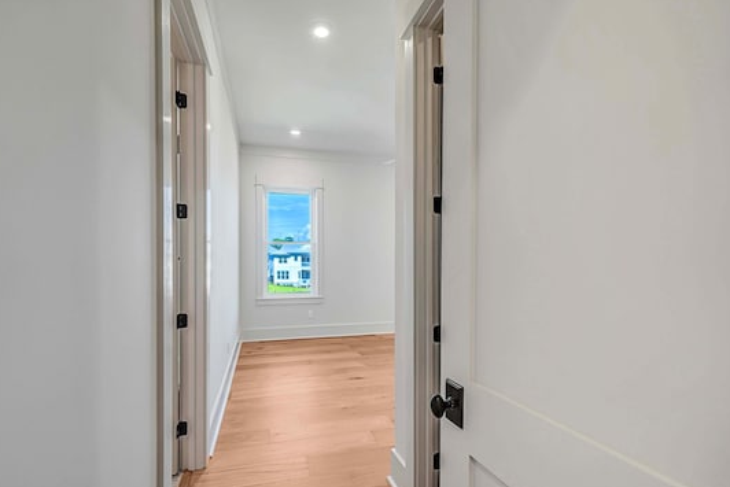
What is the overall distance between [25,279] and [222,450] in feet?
6.59

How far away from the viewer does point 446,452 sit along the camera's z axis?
33.9 inches

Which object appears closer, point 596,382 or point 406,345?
point 596,382

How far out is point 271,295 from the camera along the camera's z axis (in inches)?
191

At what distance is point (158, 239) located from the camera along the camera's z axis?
0.98 metres

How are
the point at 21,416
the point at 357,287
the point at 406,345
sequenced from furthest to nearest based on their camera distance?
the point at 357,287 → the point at 406,345 → the point at 21,416

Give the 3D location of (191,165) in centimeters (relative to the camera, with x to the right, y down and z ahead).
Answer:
(-95, -42, 181)

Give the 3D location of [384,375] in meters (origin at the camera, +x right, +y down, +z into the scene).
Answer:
(0.19, 1.39, 3.50)

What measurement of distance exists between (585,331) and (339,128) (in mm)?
3982

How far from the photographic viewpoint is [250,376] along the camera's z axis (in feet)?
10.9

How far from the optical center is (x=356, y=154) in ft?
17.2

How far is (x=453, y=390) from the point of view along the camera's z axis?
0.82m

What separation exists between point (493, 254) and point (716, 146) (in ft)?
1.23

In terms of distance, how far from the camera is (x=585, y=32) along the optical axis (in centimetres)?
60

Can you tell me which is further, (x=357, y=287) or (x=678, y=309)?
(x=357, y=287)

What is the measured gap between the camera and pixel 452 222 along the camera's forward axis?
2.91ft

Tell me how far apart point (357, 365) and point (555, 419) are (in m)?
3.37

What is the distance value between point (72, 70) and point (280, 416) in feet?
8.30

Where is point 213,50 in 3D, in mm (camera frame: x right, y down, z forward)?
(-978, -1224, 2171)

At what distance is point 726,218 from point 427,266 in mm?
1168

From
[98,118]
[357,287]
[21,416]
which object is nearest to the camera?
[21,416]

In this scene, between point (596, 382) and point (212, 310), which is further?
point (212, 310)

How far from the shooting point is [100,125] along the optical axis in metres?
0.67
